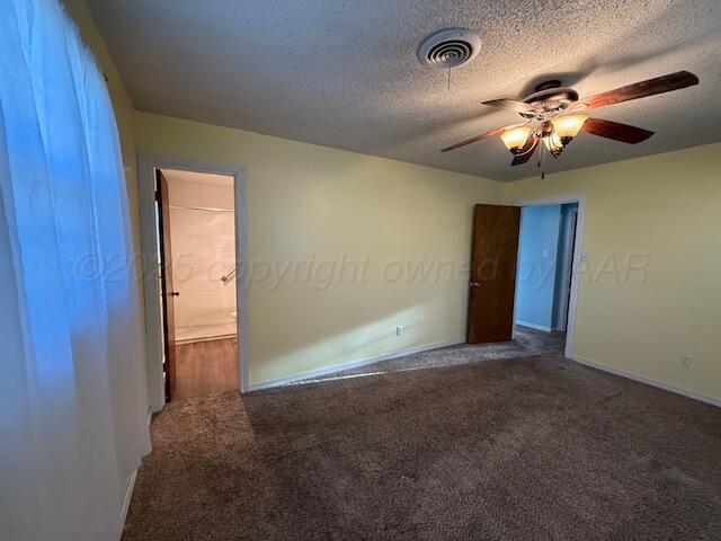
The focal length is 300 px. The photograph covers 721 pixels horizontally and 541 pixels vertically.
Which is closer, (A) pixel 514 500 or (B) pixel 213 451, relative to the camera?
(A) pixel 514 500

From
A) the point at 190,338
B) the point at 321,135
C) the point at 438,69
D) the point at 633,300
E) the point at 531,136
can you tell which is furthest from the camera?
the point at 190,338

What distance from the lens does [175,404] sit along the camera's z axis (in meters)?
2.55

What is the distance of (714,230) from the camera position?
2.71 metres

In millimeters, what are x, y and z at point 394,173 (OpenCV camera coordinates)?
(401, -1138, 3453)

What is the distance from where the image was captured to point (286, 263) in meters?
2.89

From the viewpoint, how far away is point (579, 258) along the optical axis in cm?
365

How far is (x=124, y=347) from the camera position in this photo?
128cm

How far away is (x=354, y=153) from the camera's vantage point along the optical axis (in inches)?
124

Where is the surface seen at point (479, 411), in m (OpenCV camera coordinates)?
(1.00, 1.19, 2.50)

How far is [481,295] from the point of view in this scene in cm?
421

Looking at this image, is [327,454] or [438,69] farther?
[327,454]

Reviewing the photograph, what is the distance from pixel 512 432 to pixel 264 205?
277 cm

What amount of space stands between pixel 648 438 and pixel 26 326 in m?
3.43

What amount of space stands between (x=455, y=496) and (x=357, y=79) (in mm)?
2469

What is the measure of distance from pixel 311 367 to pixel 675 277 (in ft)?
12.4

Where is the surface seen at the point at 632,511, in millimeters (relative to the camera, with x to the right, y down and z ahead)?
(1464, 1294, 1591)

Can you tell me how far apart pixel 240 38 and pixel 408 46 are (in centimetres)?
82

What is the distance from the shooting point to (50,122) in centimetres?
81

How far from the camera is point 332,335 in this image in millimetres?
3242

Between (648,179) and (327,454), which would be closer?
(327,454)

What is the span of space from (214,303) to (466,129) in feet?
13.3

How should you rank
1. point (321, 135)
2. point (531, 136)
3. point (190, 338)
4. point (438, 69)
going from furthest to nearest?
1. point (190, 338)
2. point (321, 135)
3. point (531, 136)
4. point (438, 69)
